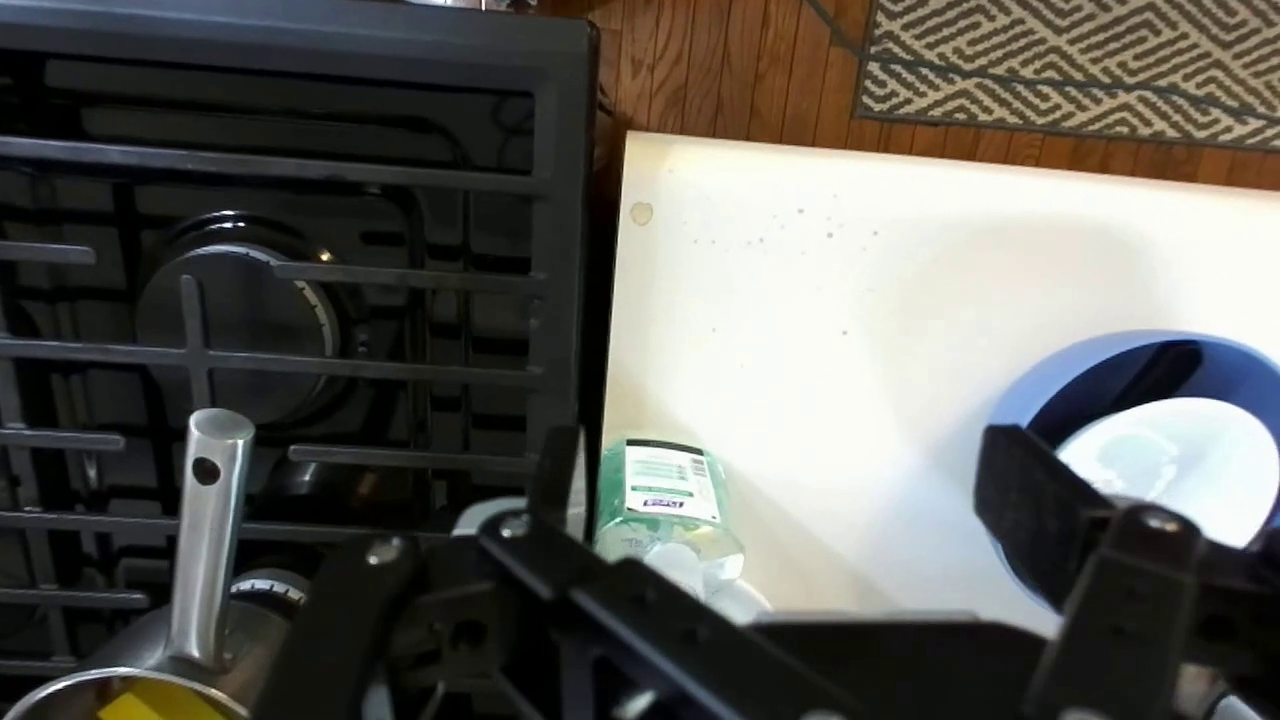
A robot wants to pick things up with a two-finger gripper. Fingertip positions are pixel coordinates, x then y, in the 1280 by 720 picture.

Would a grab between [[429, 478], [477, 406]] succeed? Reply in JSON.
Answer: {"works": true}

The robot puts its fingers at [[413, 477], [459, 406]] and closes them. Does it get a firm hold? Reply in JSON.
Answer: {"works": true}

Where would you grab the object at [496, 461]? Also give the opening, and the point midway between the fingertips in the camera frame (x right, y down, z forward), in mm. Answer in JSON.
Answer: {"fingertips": [[416, 469], [439, 412]], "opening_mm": 40, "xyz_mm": [-128, 46, 434]}

